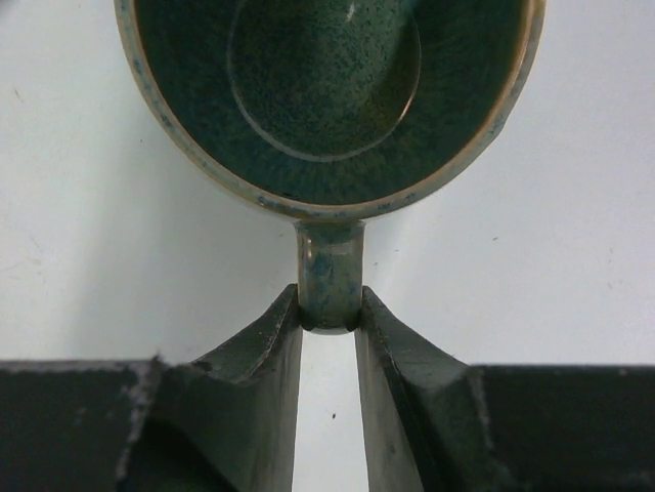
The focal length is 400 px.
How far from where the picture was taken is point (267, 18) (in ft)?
0.487

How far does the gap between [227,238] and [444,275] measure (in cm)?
10.3

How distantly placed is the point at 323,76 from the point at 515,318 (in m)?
0.148

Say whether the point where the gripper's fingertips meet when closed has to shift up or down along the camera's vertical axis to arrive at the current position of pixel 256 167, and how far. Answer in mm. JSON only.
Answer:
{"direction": "up", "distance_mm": 46}

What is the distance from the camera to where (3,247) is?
0.172 m

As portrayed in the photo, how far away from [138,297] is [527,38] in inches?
6.99

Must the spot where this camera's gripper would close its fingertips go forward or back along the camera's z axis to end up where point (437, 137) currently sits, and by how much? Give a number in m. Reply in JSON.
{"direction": "back", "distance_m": 0.023}

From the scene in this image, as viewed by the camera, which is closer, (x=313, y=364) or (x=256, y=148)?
(x=256, y=148)

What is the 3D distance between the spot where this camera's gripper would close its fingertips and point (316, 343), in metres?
0.056

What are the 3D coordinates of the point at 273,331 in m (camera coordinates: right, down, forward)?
(-0.014, 0.020, 0.098)

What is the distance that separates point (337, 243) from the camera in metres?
0.117

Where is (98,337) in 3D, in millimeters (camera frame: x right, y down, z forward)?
(-110, 42, 187)

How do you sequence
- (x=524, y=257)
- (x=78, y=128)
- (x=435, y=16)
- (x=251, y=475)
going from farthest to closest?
1. (x=524, y=257)
2. (x=78, y=128)
3. (x=435, y=16)
4. (x=251, y=475)

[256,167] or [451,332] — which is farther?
[451,332]

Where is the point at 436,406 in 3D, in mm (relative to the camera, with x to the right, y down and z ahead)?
(12, 18, 46)

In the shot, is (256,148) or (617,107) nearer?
(256,148)

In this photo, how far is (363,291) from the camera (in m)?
0.131

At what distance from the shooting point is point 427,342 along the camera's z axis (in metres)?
0.091

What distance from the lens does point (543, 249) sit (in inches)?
7.64

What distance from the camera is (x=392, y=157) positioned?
0.147 meters

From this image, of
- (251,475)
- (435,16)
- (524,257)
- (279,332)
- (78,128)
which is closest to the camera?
(251,475)

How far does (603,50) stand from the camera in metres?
0.172

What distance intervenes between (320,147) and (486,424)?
142 mm

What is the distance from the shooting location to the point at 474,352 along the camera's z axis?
20.6 centimetres

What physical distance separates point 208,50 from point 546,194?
6.20 inches

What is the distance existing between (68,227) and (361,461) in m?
0.187

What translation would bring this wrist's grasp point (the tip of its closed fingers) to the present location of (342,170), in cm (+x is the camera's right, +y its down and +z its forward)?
(0.5, -4.7, 0.4)
